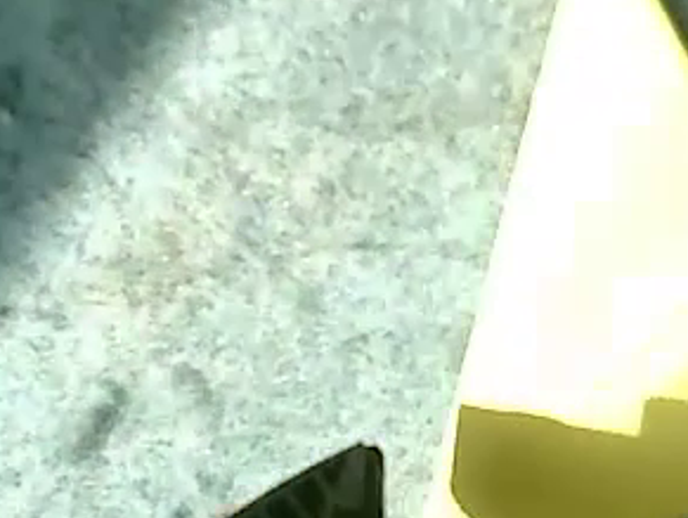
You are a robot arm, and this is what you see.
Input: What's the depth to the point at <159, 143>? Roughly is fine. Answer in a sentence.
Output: Relative to the camera, the point at <159, 143> sits at a depth of 14 cm.
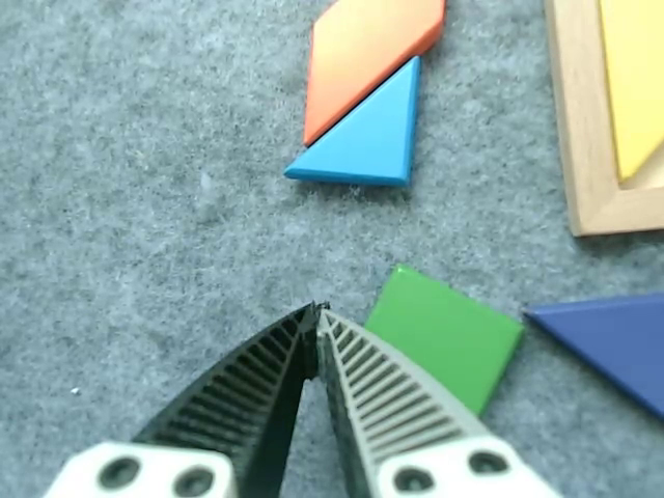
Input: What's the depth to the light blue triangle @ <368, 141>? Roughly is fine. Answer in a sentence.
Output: Relative to the camera, the light blue triangle @ <368, 141> sits at a depth of 12 cm.
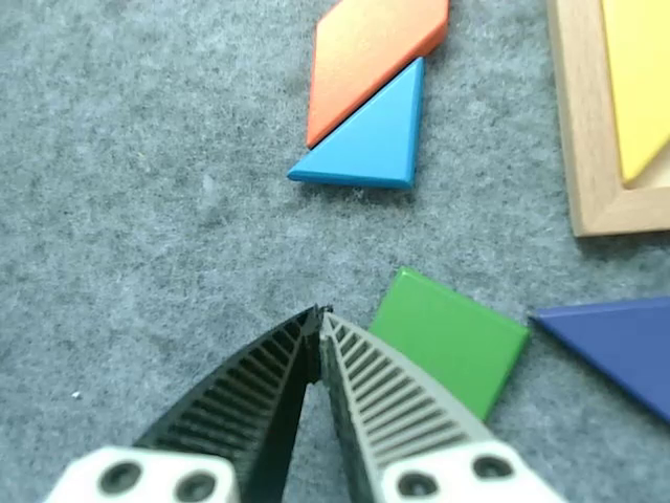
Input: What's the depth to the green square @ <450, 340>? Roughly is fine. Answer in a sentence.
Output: Relative to the camera, the green square @ <450, 340> sits at a depth of 12 cm.
